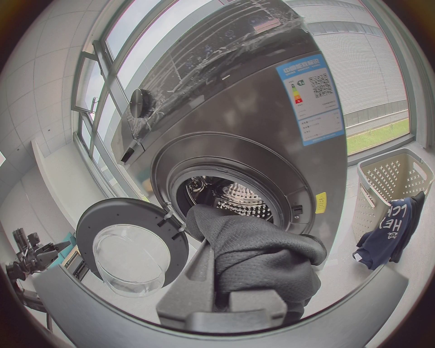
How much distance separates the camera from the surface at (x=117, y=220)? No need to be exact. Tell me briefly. Close to 29 centimetres.
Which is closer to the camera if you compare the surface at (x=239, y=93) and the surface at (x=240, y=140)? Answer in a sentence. That's the surface at (x=239, y=93).
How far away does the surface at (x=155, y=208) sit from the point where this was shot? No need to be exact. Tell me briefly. Depth: 36 centimetres.
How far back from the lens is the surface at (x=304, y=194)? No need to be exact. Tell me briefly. Close to 18 centimetres.
